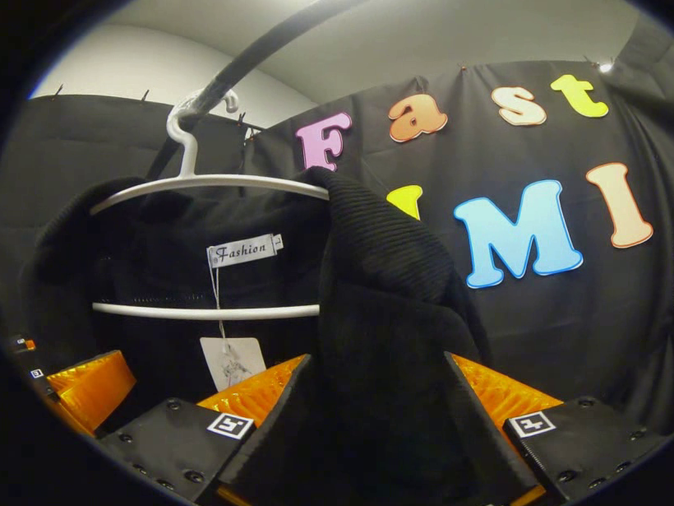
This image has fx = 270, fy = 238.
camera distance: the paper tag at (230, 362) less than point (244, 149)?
yep
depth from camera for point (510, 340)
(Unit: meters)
The camera is 0.585 m from point (510, 340).
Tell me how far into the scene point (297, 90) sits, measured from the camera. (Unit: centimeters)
About 242.3 cm.
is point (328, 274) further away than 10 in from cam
nope
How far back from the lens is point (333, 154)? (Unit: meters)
1.023 m, roughly.
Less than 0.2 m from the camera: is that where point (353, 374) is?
yep
